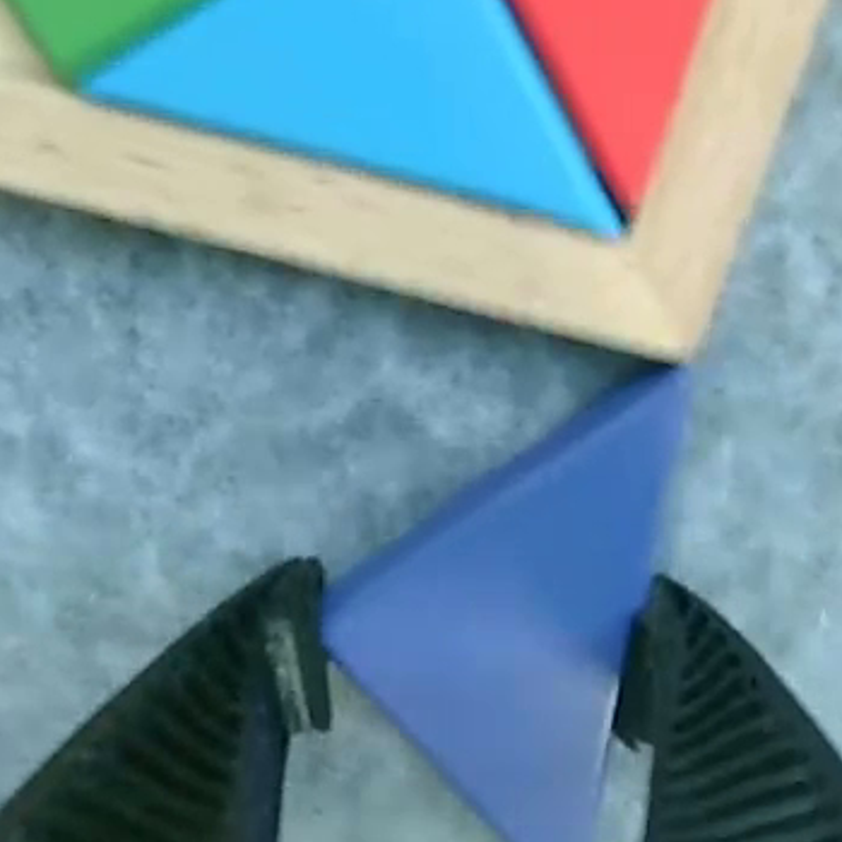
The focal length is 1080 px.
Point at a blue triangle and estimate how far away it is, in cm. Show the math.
Pixel: (482, 629)
Edge pixels: (350, 575), (627, 634)
Apparent span = sqrt((627 - 350)^2 + (634 - 575)^2) = 283 px
Physical span ≈ 2.9 cm
Depth = focal length * physical span / apparent span = 1080 * 2.9 / 283 = 11.1 cm
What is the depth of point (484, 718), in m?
0.113
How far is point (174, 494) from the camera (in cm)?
11.5
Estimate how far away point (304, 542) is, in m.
0.117
